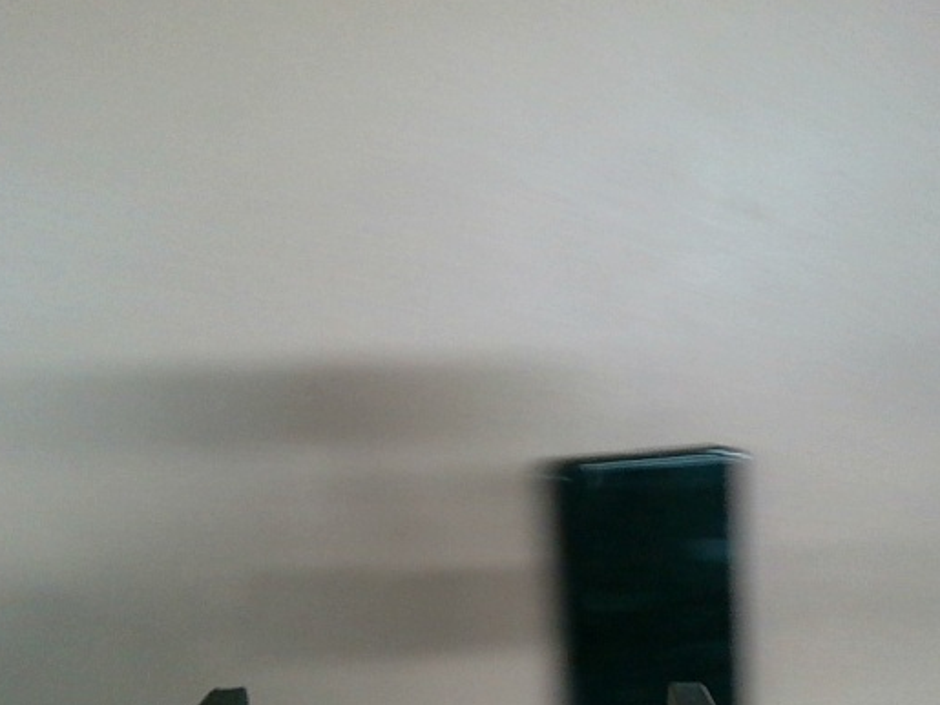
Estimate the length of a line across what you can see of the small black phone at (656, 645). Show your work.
Real size ≈ 6.6 cm
Endpoints: (564, 652), (732, 640)
Size in the image = √((732 - 564)² + (652 - 640)²) = 168 px
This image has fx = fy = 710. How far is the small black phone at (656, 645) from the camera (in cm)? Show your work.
Depth = focal length × real size / size in the image = 710 × 6.6 / 168 = 27.9 cm
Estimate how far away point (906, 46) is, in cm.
24.1
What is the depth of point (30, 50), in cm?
23.2
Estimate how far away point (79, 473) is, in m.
0.258
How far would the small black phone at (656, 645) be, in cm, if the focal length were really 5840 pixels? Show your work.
Depth = focal length × real size / size in the image = 5840 × 6.6 / 168 = 229.4 cm
